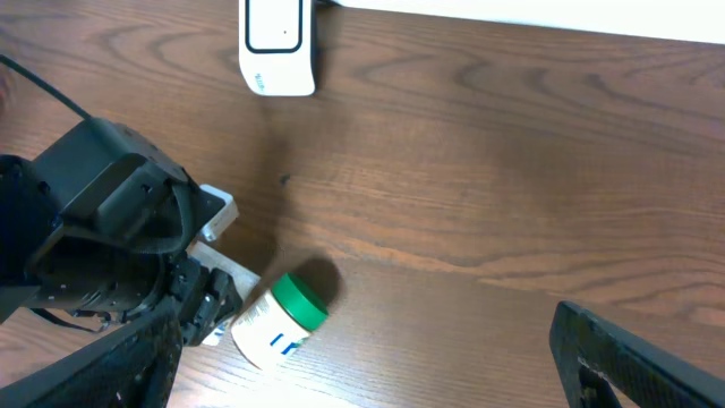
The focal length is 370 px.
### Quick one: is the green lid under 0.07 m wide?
Yes

